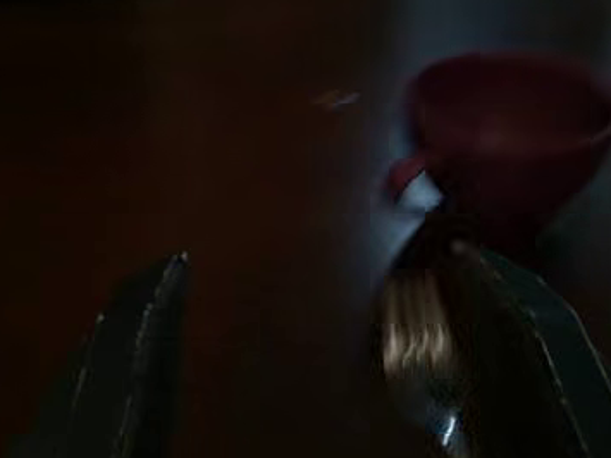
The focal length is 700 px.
Operator: is the surface at (586, 145) further away than 64 cm from cam
Robot: No.
Operator: distance the surface at (148, 297) and the surface at (312, 422)
Robot: 17.1 cm.
Operator: camera to the surface at (148, 297) distance pls
Robot: 9.0 cm.
Operator: what is distance of the surface at (155, 334) to the camera
Robot: 8.4 cm.
